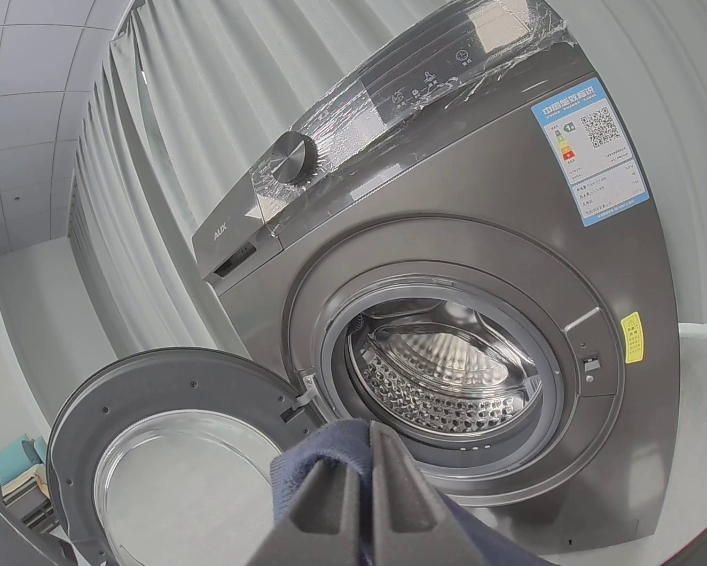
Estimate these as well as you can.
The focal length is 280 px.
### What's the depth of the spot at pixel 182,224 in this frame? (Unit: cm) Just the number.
121.8

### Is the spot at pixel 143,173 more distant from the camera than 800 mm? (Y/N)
Y

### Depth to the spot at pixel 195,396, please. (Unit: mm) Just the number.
336

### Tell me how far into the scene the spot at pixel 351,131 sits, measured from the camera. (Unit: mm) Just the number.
252

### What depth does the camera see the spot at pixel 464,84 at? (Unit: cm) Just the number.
18.8

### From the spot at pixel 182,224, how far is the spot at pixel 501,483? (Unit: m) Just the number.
1.498

